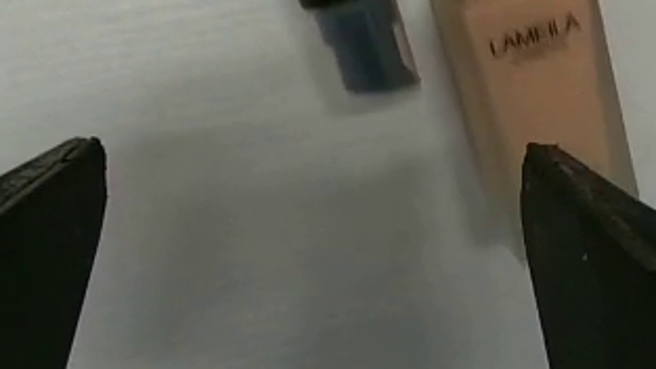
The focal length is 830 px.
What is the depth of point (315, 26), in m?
0.207
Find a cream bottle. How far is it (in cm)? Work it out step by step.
Position in the image: (514, 9)
Edge pixels: (441, 33), (599, 0)
Span in the image = √((599 − 441)² + (33 − 0)²) = 161 px
Real span ≈ 3.6 cm
Depth = focal length × real span ÷ span in the image = 830 × 3.6 ÷ 161 = 18.6 cm
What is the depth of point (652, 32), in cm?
21.6
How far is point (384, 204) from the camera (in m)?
0.219
